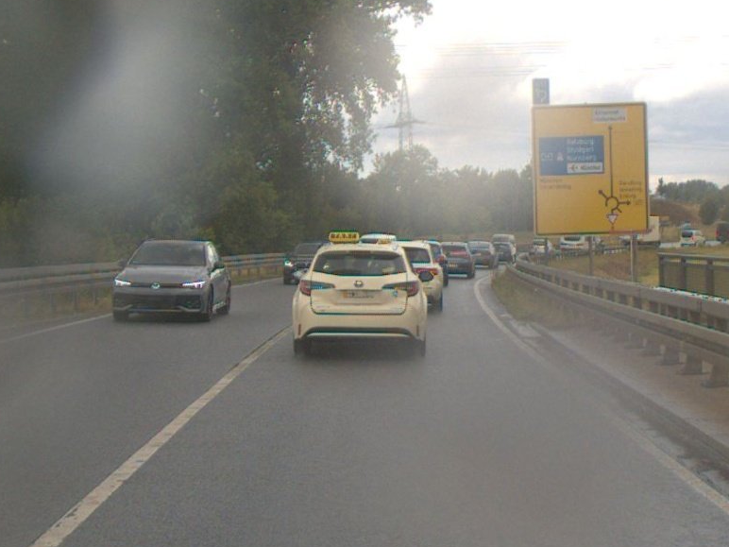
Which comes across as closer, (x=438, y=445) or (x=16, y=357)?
(x=438, y=445)

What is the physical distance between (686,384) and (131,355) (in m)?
7.89

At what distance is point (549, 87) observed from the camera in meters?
54.3

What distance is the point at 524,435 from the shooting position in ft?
40.0

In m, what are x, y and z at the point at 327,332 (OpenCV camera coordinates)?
(-0.46, 0.70, 19.20)

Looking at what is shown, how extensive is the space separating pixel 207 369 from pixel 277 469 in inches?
308

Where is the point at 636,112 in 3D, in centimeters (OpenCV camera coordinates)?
(972, -546, 5402)

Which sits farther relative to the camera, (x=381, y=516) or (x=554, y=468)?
(x=554, y=468)

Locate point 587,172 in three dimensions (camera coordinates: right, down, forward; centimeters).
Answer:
(797, -343, 5430)

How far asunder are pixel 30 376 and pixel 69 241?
2785 centimetres

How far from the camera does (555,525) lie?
27.5 feet

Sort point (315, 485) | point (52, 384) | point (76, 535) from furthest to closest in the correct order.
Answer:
point (52, 384) → point (315, 485) → point (76, 535)

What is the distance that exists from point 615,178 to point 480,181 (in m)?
4.83

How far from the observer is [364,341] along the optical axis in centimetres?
2015

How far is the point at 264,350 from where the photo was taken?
2136cm

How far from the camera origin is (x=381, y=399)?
596 inches

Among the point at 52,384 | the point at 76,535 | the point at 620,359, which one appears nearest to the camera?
the point at 76,535

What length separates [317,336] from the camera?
19129 millimetres

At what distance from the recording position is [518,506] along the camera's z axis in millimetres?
8919

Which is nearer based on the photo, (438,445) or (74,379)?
(438,445)

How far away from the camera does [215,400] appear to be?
14.7 meters

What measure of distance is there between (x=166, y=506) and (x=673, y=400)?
670 cm

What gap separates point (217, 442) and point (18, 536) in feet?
12.3
